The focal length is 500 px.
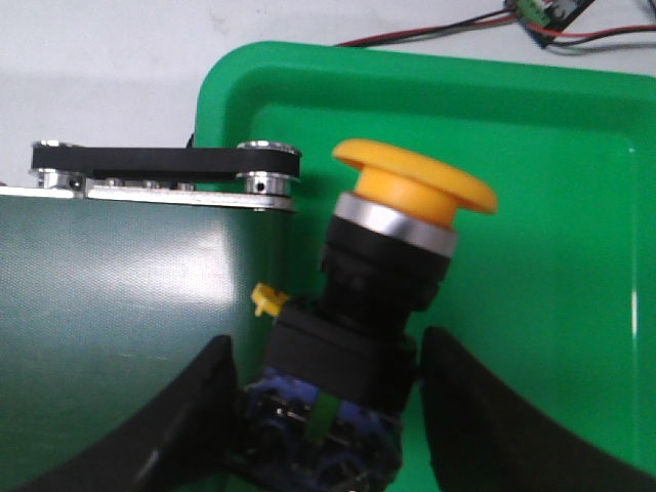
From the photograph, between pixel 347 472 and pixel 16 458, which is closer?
pixel 347 472

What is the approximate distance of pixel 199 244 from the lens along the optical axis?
7.98 inches

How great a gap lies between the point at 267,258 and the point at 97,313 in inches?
2.68

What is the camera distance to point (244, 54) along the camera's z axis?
250mm

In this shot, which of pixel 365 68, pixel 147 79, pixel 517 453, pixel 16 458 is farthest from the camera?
pixel 147 79

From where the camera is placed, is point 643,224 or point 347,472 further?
point 643,224

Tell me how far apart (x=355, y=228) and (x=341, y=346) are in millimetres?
25

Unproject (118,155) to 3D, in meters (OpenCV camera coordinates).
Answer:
(-0.089, -0.034, 0.219)

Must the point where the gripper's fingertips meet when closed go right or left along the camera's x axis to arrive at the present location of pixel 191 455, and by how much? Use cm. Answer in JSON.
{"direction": "left", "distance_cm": 2.4}

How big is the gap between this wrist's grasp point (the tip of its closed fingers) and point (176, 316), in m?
0.103

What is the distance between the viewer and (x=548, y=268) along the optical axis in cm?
28.5

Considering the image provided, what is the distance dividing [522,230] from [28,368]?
24.8cm

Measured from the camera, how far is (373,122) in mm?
282

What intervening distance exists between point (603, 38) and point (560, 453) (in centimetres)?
30.0

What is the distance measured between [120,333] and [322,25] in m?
0.199

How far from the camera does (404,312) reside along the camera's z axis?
111 mm

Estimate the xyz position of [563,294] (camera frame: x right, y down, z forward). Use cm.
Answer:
(13.4, 3.4, 28.5)

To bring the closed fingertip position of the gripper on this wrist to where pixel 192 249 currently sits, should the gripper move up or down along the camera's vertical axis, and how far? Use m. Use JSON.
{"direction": "up", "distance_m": 0.026}

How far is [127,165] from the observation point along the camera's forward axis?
0.217 metres

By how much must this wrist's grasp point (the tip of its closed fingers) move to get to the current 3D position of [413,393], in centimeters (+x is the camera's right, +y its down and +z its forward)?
(4.4, 5.2, 15.2)

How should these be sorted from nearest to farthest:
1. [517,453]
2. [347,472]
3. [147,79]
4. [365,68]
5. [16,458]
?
[517,453] → [347,472] → [16,458] → [365,68] → [147,79]

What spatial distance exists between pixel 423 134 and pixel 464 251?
6.9 cm

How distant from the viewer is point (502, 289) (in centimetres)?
28.2

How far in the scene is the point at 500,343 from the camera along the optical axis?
27.9 centimetres

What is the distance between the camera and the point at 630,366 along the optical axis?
28.4 cm

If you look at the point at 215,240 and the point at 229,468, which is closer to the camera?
the point at 229,468

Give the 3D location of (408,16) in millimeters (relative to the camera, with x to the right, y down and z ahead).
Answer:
(48, -125, 294)
